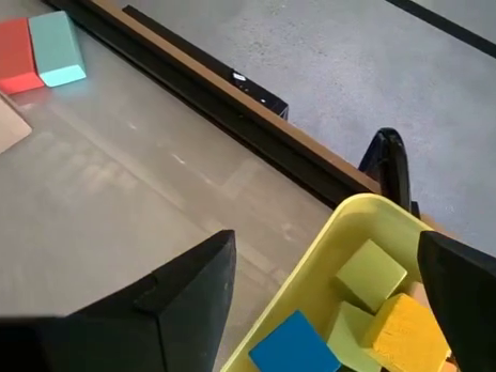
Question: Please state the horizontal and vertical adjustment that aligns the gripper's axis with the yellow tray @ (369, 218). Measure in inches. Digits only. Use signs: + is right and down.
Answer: (1.2, 0.8)

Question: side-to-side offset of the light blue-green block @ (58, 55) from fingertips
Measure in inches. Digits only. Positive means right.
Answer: -7.5

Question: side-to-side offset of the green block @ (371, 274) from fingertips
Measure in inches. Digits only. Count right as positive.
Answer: 1.3

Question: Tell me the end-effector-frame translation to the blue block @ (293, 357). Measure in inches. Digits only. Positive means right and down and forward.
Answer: (-0.4, 2.6, 0.8)

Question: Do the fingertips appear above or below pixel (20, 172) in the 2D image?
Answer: below

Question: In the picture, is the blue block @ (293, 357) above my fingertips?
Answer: no

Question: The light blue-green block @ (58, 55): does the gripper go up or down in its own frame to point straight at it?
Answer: up

